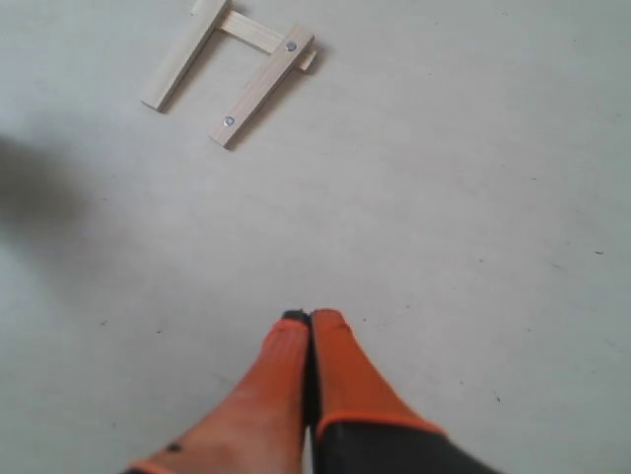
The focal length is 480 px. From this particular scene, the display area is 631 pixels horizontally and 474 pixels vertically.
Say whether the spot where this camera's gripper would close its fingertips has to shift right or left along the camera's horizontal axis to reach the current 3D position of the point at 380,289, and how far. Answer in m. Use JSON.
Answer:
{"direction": "right", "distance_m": 0.045}

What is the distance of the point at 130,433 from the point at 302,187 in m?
0.199

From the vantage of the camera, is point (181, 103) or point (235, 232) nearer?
point (235, 232)

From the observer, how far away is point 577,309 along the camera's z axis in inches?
12.55

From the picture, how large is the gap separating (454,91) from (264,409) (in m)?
0.340

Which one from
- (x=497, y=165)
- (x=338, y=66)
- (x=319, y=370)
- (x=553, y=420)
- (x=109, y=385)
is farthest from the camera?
(x=338, y=66)

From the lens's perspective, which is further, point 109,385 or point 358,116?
point 358,116

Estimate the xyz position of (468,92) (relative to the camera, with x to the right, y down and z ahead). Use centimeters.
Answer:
(11.6, -9.5, 36.9)

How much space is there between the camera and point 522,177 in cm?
34.7

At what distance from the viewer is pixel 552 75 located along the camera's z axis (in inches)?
14.47

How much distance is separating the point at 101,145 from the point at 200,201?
3.71 inches

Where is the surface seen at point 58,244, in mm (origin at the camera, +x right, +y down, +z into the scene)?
(-187, 19, 358)

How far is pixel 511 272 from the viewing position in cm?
32.9

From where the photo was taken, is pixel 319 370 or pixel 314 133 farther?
pixel 314 133

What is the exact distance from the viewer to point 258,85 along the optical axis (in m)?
0.373

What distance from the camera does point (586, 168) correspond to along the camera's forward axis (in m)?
0.345

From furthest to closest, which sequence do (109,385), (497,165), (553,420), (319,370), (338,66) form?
(338,66), (497,165), (109,385), (553,420), (319,370)

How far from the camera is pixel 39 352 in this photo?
1.104 feet

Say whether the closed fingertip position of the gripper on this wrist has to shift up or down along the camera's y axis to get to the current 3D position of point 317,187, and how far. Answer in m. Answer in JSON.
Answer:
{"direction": "up", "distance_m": 0.054}

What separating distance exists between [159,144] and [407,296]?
0.218 meters

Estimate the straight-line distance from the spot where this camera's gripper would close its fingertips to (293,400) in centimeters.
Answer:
4.2

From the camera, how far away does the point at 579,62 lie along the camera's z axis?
0.369 m

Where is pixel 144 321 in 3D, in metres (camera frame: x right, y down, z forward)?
(-0.117, 0.071, 0.337)

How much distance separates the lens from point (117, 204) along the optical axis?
1.193 feet

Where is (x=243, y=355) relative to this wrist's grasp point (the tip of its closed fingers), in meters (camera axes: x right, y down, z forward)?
(-0.047, 0.060, 0.206)

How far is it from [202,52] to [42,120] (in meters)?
0.137

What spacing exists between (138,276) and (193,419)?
0.344 ft
